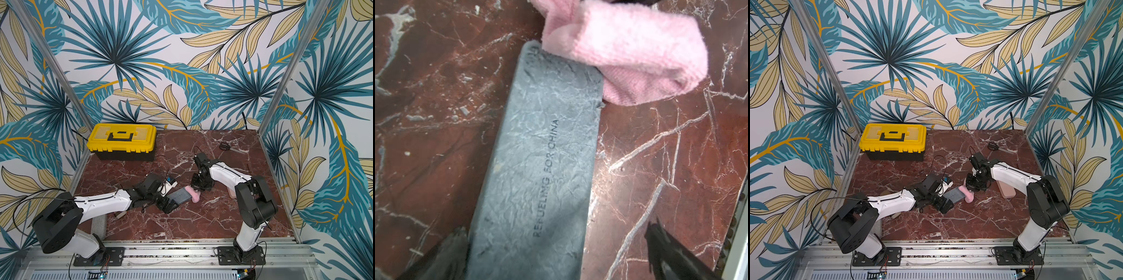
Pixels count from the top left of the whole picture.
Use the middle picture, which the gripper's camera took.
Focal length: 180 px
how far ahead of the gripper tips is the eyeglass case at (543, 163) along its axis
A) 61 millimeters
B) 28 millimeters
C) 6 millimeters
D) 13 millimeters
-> B)
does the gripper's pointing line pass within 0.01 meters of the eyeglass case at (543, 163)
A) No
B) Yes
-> A)
